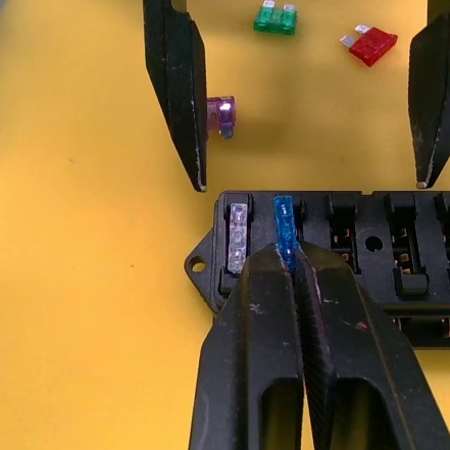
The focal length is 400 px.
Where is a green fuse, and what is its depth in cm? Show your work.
Position in the image: (277, 19)
Endpoints: (257, 15), (296, 20)
Span in the image = sqrt((296 - 257)**2 + (20 - 15)**2) = 39 px
True span ~ 1.7 cm
Distance = focal length * true span / span in the image = 400 * 1.7 / 39 = 17.4 cm
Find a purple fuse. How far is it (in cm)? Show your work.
Position in the image: (220, 113)
Endpoints: (221, 97), (221, 137)
Span in the image = 137 - 97 = 40 px
True span ~ 1.5 cm
Distance = focal length * true span / span in the image = 400 * 1.5 / 40 = 15.0 cm
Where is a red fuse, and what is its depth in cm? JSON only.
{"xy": [372, 46], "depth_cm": 16.8}
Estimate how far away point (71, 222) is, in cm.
14.1
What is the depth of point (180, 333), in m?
0.13
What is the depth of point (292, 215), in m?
0.11
